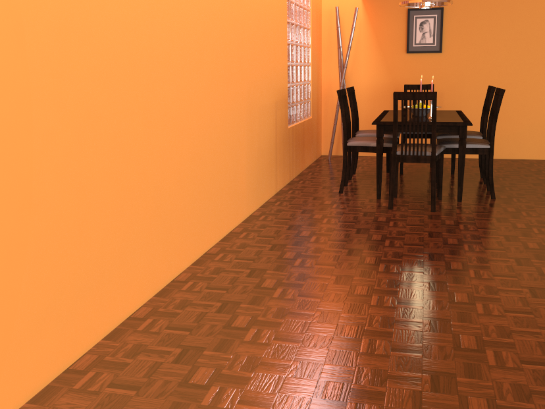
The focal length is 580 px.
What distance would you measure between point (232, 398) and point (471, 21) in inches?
208

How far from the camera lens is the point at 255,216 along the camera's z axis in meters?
3.89

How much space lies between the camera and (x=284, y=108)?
474cm

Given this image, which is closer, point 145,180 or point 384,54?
point 145,180

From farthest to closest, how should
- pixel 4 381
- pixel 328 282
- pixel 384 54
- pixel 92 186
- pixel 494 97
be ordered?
pixel 384 54 > pixel 494 97 > pixel 328 282 > pixel 92 186 > pixel 4 381

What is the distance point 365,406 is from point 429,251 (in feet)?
5.03

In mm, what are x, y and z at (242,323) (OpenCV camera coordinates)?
(-115, 455, 2261)

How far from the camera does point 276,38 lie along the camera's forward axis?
14.5 ft

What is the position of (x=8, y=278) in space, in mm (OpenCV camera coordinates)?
(-736, 207, 1649)

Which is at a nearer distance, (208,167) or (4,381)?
(4,381)

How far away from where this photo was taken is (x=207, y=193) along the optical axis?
3.12 metres

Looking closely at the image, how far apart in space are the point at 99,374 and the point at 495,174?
428 cm

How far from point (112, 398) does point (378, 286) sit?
1285mm

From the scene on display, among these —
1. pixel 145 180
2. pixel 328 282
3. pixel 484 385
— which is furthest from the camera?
pixel 328 282

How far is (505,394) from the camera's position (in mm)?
1734

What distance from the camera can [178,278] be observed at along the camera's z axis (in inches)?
108

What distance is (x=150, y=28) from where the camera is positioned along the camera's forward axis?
2.40 metres

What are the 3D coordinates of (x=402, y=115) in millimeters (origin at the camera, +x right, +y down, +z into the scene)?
(867, -593, 3864)

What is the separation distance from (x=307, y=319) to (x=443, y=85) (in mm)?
4509

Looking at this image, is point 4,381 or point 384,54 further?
point 384,54

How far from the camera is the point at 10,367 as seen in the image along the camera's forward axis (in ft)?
5.49

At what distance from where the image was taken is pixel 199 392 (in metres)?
1.78

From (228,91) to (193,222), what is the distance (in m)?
0.87
